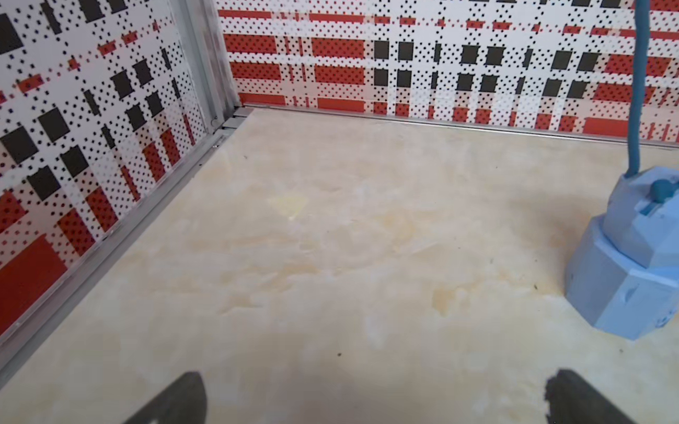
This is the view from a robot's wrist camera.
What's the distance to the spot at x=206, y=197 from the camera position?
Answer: 13.5 in
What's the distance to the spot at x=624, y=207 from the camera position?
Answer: 7.2 in
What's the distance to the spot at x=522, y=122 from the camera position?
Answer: 17.5 in
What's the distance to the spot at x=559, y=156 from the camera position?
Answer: 14.1 in
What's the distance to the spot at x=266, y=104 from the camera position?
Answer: 20.3 in
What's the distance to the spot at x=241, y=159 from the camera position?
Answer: 15.1 in
